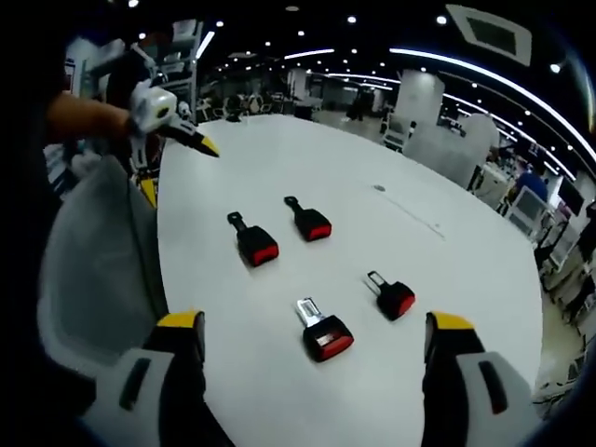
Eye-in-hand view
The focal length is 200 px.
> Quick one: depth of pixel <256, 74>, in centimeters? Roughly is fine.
401 cm.
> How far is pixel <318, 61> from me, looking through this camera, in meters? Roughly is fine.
4.27 m.
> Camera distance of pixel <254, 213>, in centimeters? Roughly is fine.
41 cm.
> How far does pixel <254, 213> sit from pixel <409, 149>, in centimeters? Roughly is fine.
111 cm.
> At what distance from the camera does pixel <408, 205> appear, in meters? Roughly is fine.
0.52 m.
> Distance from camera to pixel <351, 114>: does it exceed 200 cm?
Yes.
